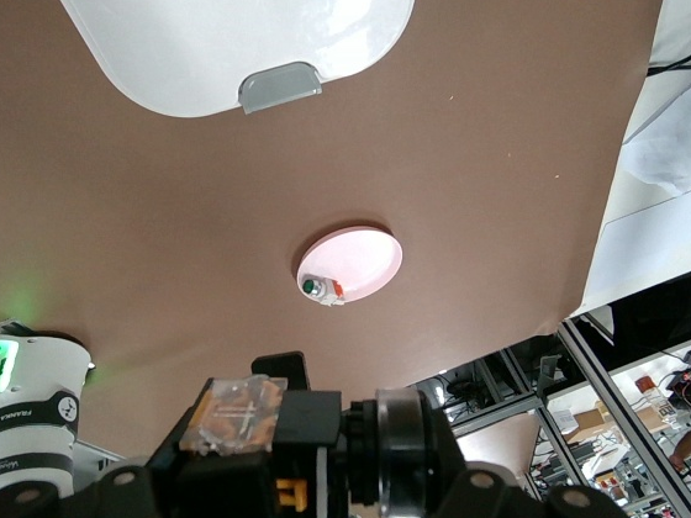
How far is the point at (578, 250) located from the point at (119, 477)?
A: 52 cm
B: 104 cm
B
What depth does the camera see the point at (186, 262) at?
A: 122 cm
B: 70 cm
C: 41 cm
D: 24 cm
B
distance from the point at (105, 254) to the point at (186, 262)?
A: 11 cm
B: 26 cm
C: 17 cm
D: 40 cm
A
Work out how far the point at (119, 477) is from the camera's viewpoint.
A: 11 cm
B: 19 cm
A
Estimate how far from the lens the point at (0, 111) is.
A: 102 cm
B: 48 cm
B
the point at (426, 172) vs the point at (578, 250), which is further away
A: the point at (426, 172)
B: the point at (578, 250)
B
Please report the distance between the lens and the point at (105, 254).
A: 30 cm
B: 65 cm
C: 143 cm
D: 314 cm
B
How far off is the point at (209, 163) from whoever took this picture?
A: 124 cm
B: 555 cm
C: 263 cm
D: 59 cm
D
